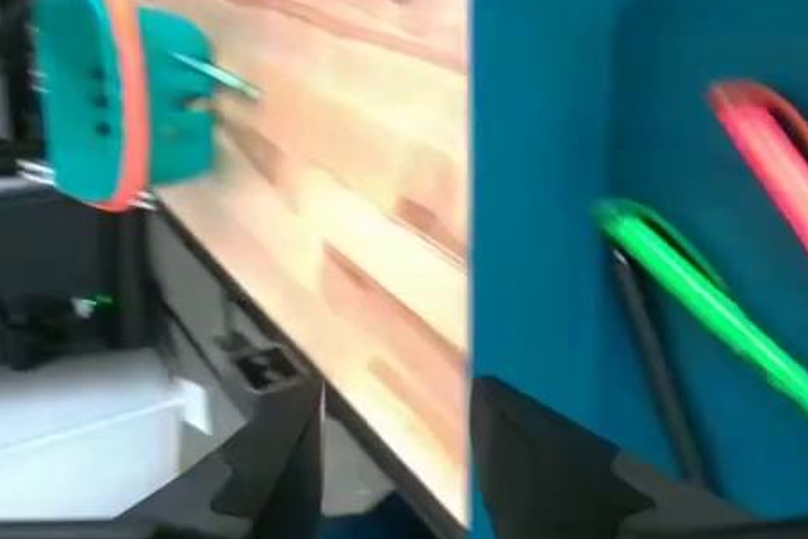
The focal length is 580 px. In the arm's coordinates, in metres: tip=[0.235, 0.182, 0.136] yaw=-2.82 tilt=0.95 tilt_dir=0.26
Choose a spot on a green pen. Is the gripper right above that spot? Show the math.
Green pen: pixel (689, 281)
Going straight down, the gripper lands at: (756, 273)
Gap right in the picture ~ -0.016 m
Gap up in the picture ~ -0.004 m
Picture right, in the arm's axes = (cos(yaw), sin(yaw)) = (cos(-2.82), sin(-2.82)) = (-0.949, -0.316)
Picture up, in the arm's axes = (-sin(yaw), cos(yaw)) = (0.316, -0.949)
Move = gap right * picture right + gap up * picture up = -0.016 * (-0.949, -0.316) + (-0.004) * (0.316, -0.949) = (0.014, 0.009) m
Target = tip + move = (0.235, 0.182) + (0.014, 0.009) = (0.249, 0.191) m
Length of the move = sqrt(0.014**2 + 0.009**2) = 0.017 m
Lined up (within 0.02 m)? 0.017 < 0.02, so yes
